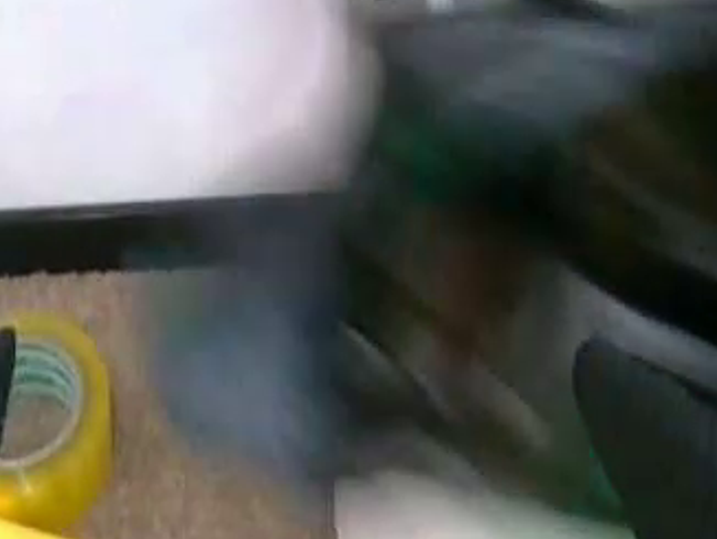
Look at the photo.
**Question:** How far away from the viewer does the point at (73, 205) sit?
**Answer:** The depth is 54cm.

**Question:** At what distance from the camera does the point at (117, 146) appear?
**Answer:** It's about 52cm away.

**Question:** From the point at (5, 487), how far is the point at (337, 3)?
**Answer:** approx 33cm

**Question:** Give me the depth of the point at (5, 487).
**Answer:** 41cm, roughly.

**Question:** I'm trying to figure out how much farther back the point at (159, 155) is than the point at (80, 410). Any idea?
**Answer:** It's 9cm deeper.

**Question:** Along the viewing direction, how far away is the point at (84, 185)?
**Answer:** The camera is 53cm from the point at (84, 185).

